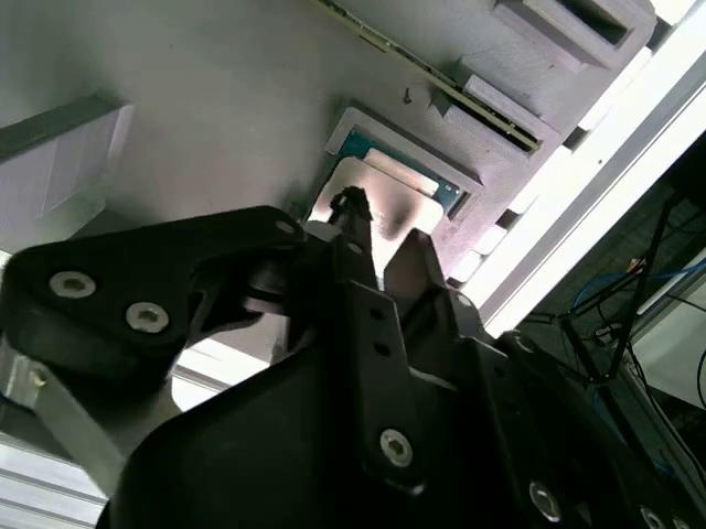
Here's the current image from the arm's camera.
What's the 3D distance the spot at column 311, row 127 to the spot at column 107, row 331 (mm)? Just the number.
114

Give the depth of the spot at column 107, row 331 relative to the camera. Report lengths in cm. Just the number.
6.5

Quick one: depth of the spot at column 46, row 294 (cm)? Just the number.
6.6

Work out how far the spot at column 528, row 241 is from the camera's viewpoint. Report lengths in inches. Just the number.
7.5

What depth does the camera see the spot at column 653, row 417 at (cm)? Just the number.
94.1

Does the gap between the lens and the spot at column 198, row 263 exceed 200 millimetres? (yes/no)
no

